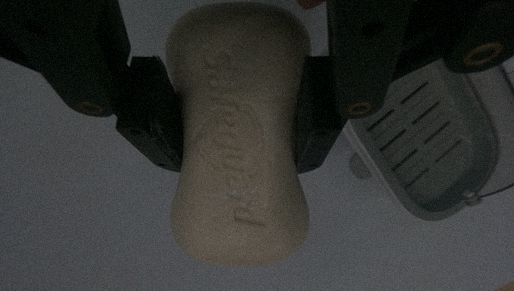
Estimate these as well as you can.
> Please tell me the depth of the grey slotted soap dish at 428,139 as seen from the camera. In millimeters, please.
~178 millimetres
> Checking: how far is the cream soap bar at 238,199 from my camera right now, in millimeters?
~78 millimetres
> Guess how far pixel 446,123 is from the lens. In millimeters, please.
~179 millimetres
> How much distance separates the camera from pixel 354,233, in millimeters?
~227 millimetres
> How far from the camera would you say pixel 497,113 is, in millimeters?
~161 millimetres
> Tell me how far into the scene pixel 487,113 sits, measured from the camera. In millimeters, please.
~167 millimetres
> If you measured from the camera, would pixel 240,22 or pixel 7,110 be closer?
Pixel 240,22
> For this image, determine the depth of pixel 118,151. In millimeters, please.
~219 millimetres
